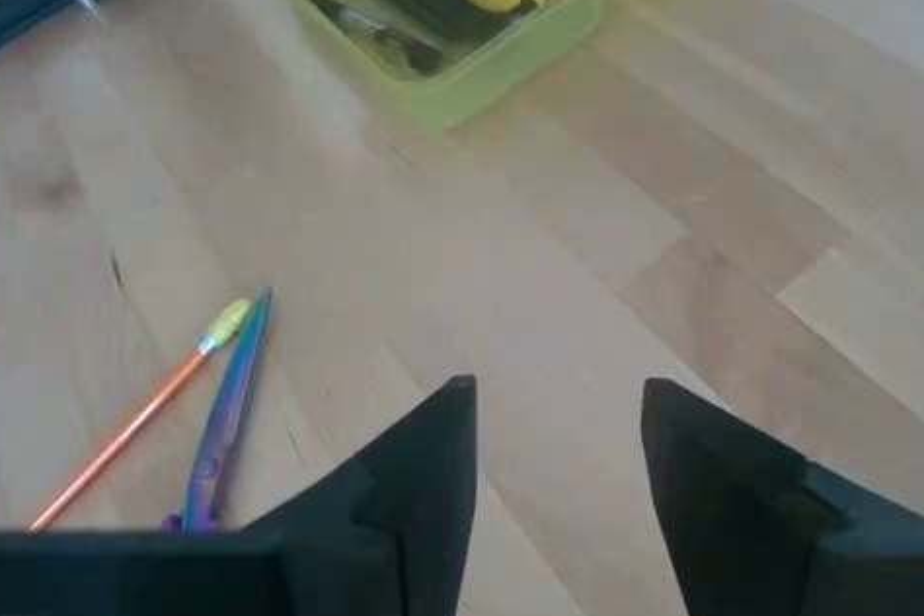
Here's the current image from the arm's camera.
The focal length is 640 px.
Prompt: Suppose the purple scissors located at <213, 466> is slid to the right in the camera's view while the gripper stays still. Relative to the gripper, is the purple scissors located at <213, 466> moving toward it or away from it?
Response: toward it

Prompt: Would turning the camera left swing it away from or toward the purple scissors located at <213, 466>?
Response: toward

